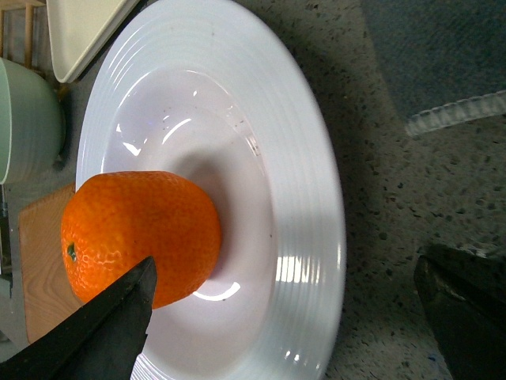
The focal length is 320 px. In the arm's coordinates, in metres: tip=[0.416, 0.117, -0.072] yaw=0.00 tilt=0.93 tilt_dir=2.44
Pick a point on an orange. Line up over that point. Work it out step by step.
Orange: at (142, 237)
Spot straight below the gripper: (294, 261)
Offset right in the image ≈ -0.055 m
Offset up in the image ≈ 0.005 m
Image right, in the arm's axes = (cos(yaw), sin(yaw)) = (cos(0.00), sin(0.00)) = (1.000, 0.000)
Image up, in the arm's axes = (-sin(yaw), cos(yaw)) = (0.000, 1.000)
Move = offset right × image right + offset up × image up = -0.055 × (1.000, 0.000) + 0.005 × (0.000, 1.000) = (-0.055, 0.005) m
Target = tip + move = (0.416, 0.117) + (-0.055, 0.005) = (0.361, 0.122) m
Length of the move = √((-0.055)² + 0.005²) = 0.055 m
Already lined up (within 0.02 m)? 0.055 ≥ 0.02, so no
